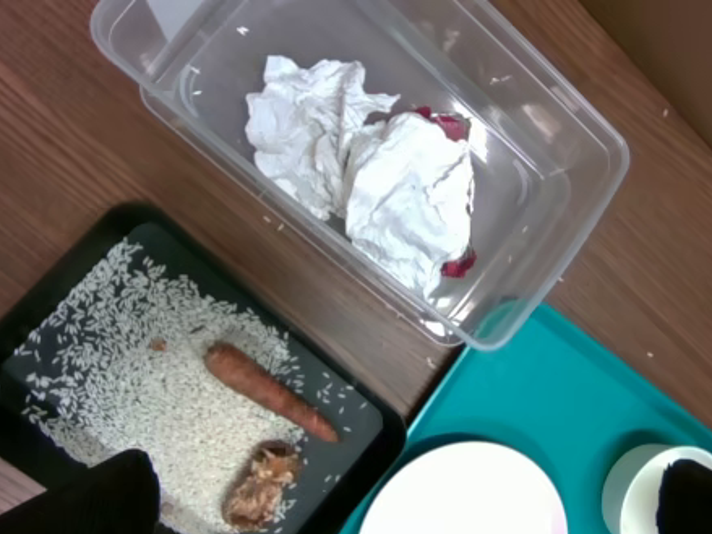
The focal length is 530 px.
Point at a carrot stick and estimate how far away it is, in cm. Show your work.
Pixel: (234, 367)
Opposite edges: (208, 349), (330, 440)
Size in pixels = √((330 - 208)² + (440 - 349)²) = 152 px
Real size ≈ 11.7 cm
Depth = focal length · real size / size in pixels = 530 · 11.7 / 152 = 40.8 cm
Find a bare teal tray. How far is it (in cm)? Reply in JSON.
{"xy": [547, 396], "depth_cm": 47.4}
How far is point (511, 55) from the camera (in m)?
0.364
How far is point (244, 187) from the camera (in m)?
0.408
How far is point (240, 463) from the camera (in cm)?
40.5
